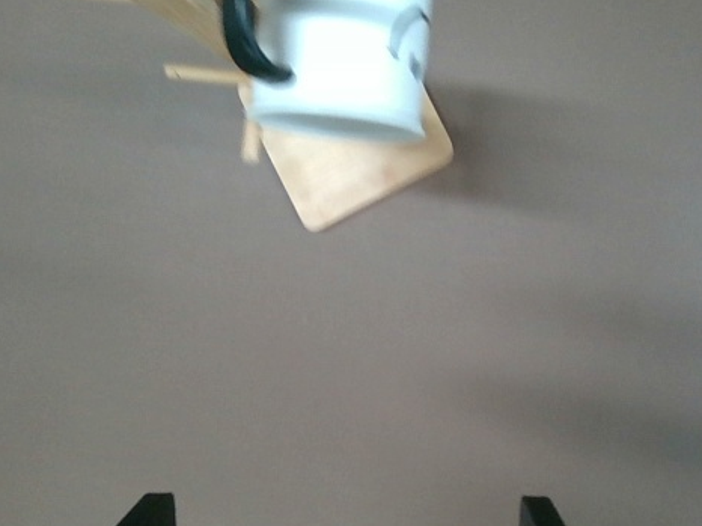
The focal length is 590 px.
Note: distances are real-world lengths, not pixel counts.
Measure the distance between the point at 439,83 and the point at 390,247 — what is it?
6.20 inches

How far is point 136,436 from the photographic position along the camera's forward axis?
0.634m

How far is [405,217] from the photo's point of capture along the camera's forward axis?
0.559 meters

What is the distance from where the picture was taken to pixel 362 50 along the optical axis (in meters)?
0.282

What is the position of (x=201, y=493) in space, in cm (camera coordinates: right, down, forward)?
(-16.2, 24.9, 62.2)

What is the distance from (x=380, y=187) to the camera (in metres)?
0.556

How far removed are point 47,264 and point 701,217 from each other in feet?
2.145

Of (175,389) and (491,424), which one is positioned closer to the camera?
(491,424)

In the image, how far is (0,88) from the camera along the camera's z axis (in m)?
0.646

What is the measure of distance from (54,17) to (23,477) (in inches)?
19.73

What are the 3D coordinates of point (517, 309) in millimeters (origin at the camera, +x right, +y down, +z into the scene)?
(157, 44, 540)

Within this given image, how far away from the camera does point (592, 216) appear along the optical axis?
522 millimetres

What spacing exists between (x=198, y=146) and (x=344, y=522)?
41.0 cm

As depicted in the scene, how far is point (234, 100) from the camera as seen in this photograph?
59.0 cm

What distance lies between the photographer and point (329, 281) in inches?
22.78

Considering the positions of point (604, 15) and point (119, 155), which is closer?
point (604, 15)

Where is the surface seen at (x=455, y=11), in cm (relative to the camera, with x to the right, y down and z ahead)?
(9.5, -22.7, 53.9)

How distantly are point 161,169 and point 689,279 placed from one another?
1.697ft

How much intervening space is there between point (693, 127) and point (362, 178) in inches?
11.68

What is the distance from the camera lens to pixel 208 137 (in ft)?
1.963

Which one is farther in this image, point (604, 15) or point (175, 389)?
point (175, 389)
